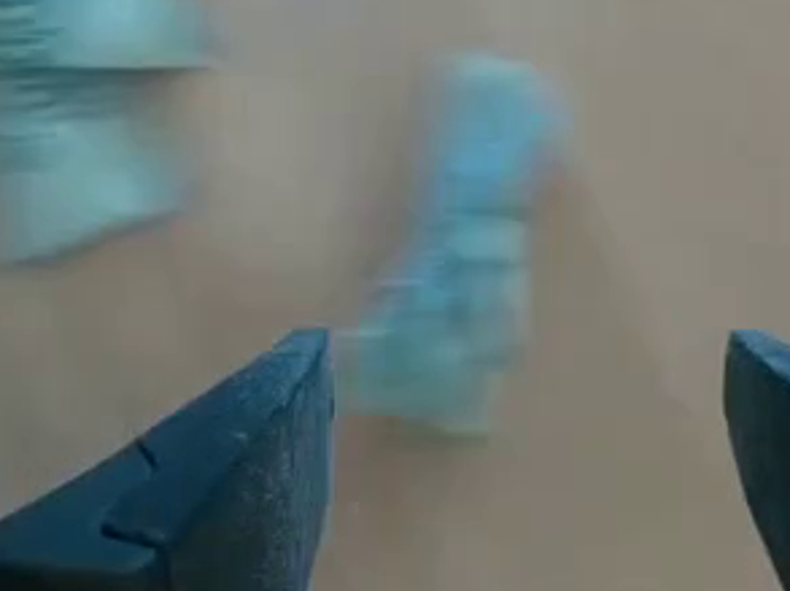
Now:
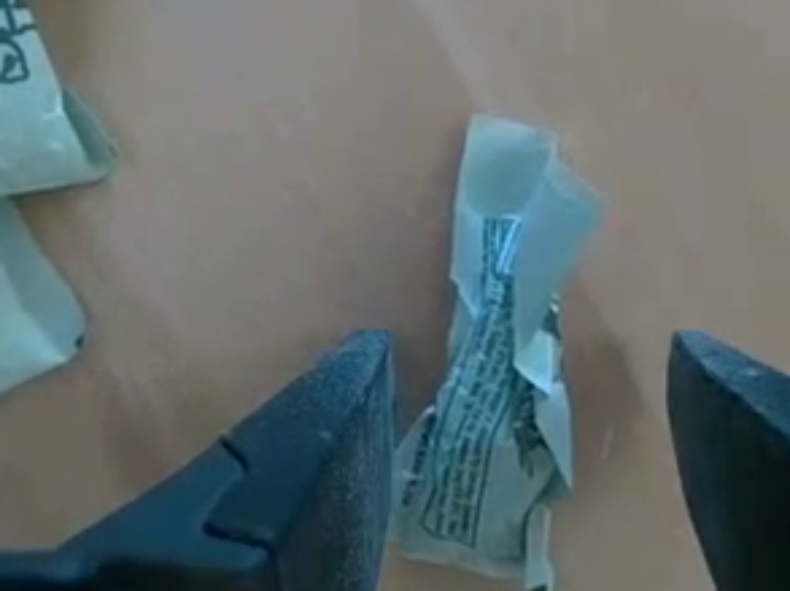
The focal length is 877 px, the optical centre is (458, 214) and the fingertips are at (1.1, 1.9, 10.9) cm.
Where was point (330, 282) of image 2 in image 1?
[379, 168]
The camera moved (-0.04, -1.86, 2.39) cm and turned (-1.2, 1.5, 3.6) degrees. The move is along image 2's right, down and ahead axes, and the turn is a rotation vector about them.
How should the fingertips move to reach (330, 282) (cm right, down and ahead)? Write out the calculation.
Match in image 1: (379, 168)
Lens distortion: small
Without the rotation = (379, 168) rotated by (1.2, -1.5, -3.6) degrees = (352, 155)
Shift in y = 155 − 282 = -127 px
Pixels from centre = 155 − 214 = -59 px
Depth = (focal length × move down − pixels from centre × move ahead) / shift = (877 × (-1.86) − (-59) × 2.39) / (-127) = (-1631.22 − (-141.01)) / (-127) = -1490.21 / (-127) = 11.7 cm
Right of the camera = (x − centre x) × depth / focal length = (330 − 458) × 11.7 / 877 = -1.7 cm
Down from the camera = (y − centre y) × depth / focal length = (282 − 214) × 11.7 / 877 = 0.9 cm
Offset = (right, down, depth) − fingertips = (-1.7, 0.9, 11.7) − (1.1, 1.9, 10.9) = (-2.8, -1.0, 0.8) cm
Between the fingers? maybe
